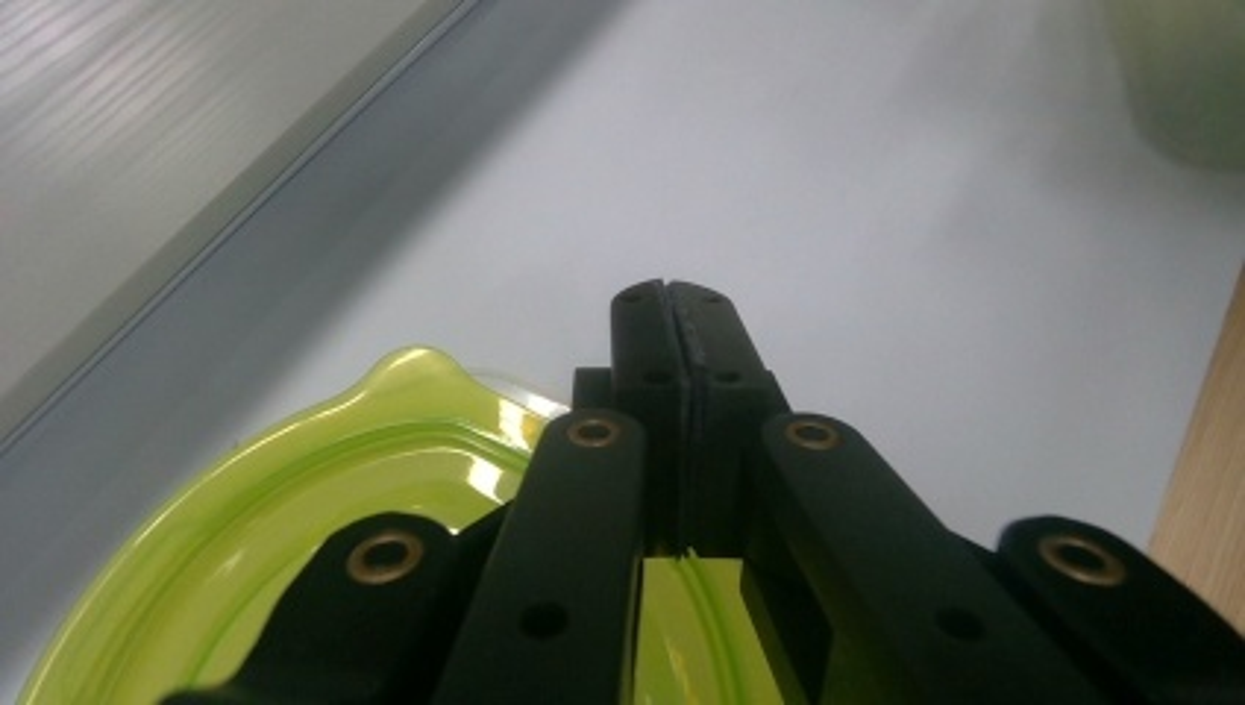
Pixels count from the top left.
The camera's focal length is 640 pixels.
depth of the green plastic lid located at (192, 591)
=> 146 millimetres.
